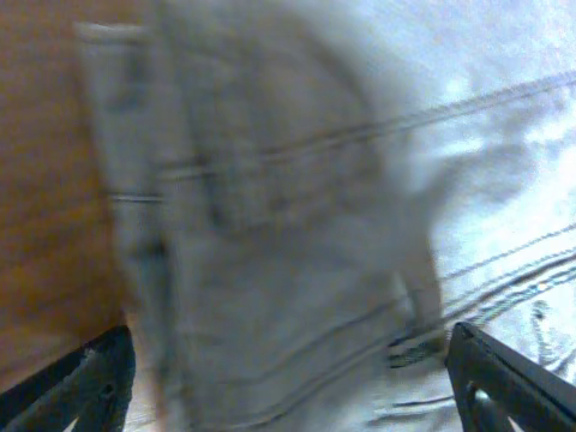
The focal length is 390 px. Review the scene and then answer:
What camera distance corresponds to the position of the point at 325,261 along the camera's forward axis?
0.111 m

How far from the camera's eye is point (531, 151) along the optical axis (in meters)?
0.136

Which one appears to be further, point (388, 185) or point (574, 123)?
point (574, 123)

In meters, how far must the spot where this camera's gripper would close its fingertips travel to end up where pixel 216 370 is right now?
0.020

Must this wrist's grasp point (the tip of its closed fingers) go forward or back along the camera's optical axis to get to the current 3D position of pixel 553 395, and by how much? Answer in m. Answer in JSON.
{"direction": "back", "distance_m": 0.034}

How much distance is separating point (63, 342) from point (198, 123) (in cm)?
6.0

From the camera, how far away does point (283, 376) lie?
0.107 metres

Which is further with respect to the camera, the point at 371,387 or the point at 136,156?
the point at 371,387

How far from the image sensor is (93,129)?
0.293 feet

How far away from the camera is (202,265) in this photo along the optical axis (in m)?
0.098

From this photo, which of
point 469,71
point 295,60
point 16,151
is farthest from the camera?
point 469,71

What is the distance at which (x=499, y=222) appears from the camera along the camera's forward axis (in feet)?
0.436

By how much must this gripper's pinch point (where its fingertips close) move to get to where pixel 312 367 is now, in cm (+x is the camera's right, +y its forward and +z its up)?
(0.7, 1.6, -0.9)

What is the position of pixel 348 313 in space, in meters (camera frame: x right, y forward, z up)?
(0.018, 0.115, -0.029)

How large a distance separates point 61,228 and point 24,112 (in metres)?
0.026

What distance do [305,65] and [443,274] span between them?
0.256 feet

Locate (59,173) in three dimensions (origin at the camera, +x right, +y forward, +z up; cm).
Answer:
(-5.1, 8.6, 1.0)

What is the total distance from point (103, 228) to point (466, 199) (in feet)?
0.356

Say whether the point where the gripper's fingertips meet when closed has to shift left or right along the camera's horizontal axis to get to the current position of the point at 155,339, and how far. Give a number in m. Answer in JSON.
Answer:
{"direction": "left", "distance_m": 0.032}

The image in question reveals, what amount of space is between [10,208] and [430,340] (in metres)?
0.119

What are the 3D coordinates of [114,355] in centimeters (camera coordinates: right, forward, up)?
(-3.8, 8.6, -3.1)

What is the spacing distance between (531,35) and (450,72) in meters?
0.040

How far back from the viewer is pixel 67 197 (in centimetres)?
8.7

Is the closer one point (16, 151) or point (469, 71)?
point (16, 151)

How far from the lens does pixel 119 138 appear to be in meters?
0.091

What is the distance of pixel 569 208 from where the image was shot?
145mm

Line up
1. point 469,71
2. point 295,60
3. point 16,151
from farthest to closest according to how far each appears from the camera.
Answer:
point 469,71
point 295,60
point 16,151
